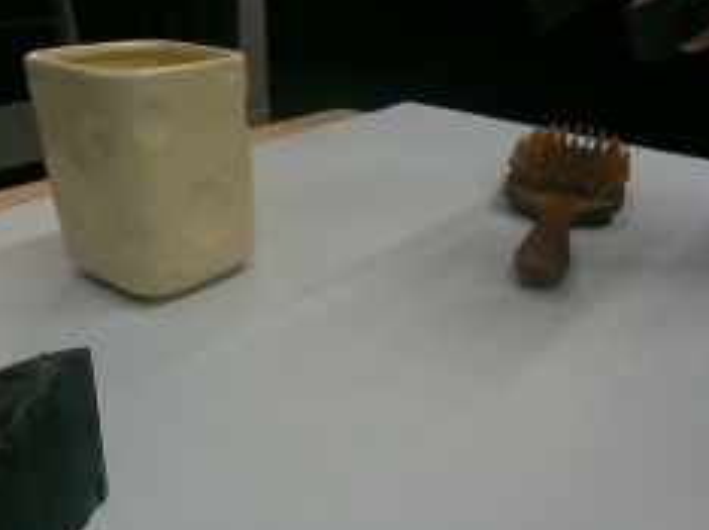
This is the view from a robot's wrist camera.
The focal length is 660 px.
(1) Applying a synthetic depth-of-field filter focused right near the lens, which would lose more detail, the hairbrush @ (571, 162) or the cup?
Solution: The hairbrush.
(2) Cutting a strip off one side of this photo to lose the cup but keep the hairbrush, which side should I cut, right or left?
Solution: Left.
(3) Would denying that the hairbrush is to the left of the cup be a mistake?
Solution: No.
